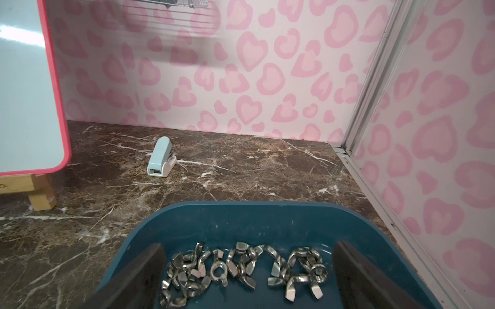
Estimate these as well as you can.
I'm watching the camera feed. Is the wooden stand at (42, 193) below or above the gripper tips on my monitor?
In the picture, the wooden stand at (42, 193) is above the gripper tips.

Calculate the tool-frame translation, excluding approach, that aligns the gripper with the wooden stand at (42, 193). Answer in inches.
Go 10.9 in left and 2.4 in down.

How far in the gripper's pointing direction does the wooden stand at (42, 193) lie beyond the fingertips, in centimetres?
12.3 cm ahead.

